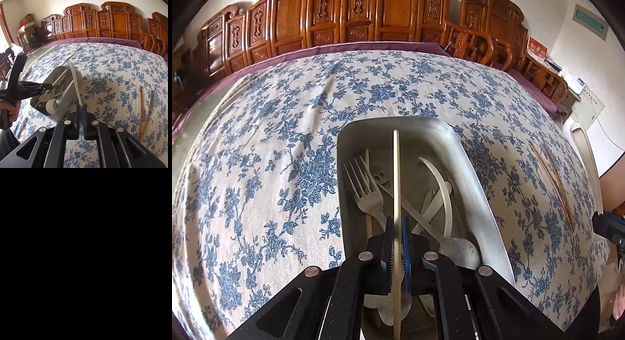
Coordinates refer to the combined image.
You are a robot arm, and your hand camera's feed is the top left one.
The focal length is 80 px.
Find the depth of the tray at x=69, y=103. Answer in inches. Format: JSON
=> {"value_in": 9.8}
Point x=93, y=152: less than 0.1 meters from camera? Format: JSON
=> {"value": false}
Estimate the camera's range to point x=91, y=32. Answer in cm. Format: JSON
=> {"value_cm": 110.8}
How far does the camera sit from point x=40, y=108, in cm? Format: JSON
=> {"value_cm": 25.5}
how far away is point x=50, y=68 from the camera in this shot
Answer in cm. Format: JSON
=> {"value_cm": 44.2}
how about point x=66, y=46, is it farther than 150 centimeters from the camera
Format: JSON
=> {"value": false}
